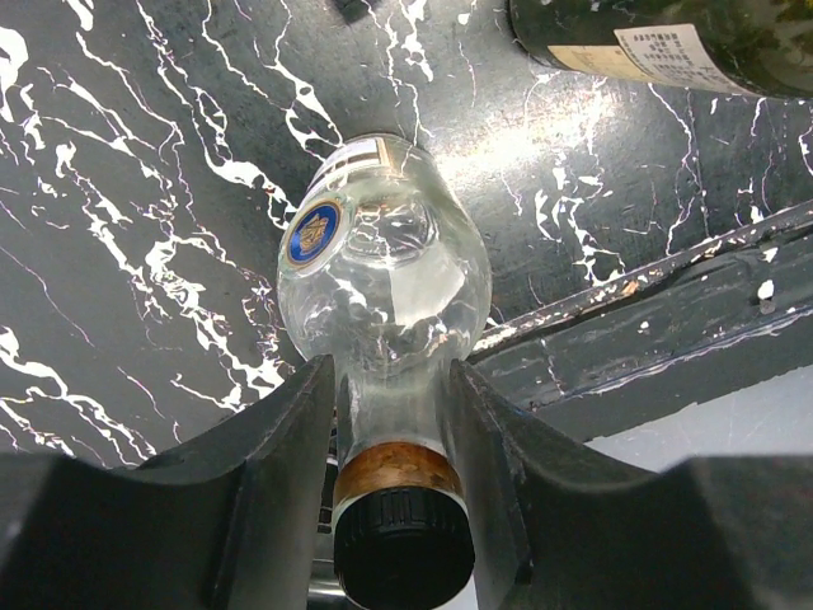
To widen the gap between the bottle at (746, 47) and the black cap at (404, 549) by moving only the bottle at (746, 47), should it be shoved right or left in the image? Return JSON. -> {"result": "right"}
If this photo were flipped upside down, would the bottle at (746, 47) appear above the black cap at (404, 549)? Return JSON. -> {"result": "no"}
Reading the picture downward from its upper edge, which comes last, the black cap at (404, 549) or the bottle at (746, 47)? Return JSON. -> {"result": "the black cap"}
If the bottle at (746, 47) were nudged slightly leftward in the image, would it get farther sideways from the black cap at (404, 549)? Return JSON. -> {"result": "no"}
